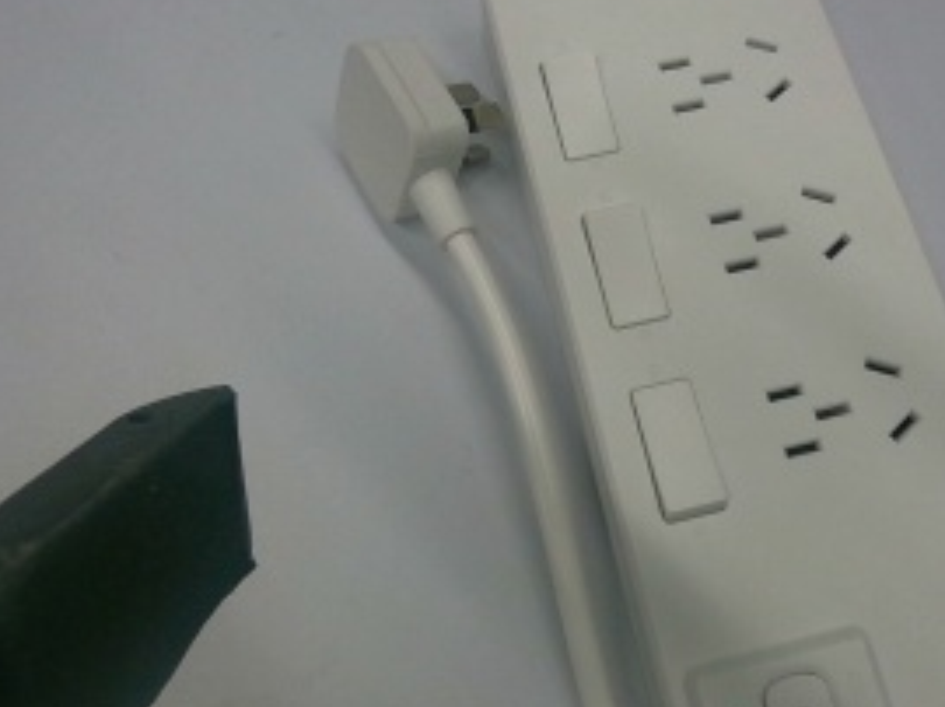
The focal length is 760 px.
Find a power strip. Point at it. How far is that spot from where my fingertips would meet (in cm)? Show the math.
Where the fingertips would meet: pixel (601, 407), depth ≈ 11.2 cm
Power strip: pixel (778, 379), depth ≈ 16.8 cm
Forward = object depth - fingertip depth = 16.8 - 11.2 = 5.6 cm
Right of the fingertips ≈ 4.4 cm
Down from the fingertips ≈ -0.3 cm
Straight-line distance = sqrt(forward^2 + right^2 + down^2) = sqrt(5.6^2 + 4.4^2 + (-0.3)^2) = 7.1 cm
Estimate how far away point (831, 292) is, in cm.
17.4
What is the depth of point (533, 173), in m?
0.185
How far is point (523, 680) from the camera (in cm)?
17.5
